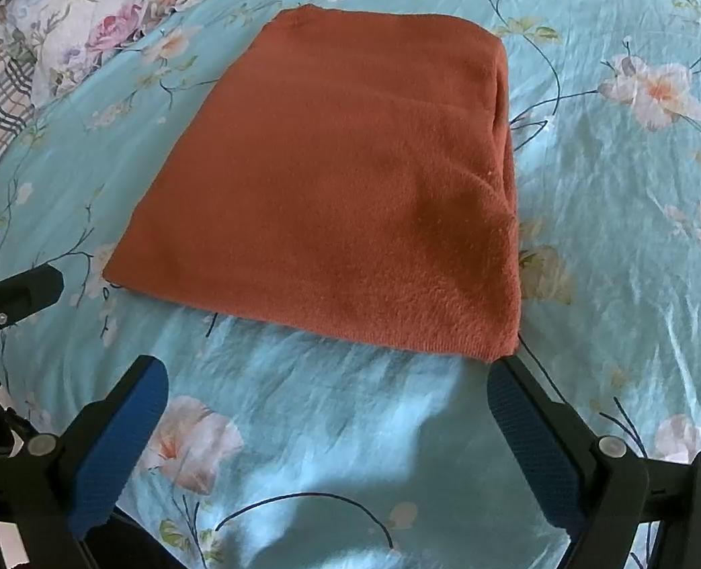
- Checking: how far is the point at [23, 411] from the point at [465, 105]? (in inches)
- about 16.2 inches
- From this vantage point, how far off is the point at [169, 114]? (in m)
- about 0.355 meters
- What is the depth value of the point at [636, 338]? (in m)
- about 0.157 meters
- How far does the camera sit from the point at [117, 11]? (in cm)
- about 46.3 centimeters
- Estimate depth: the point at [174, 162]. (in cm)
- about 25.1 centimeters
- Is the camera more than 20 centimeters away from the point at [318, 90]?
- yes
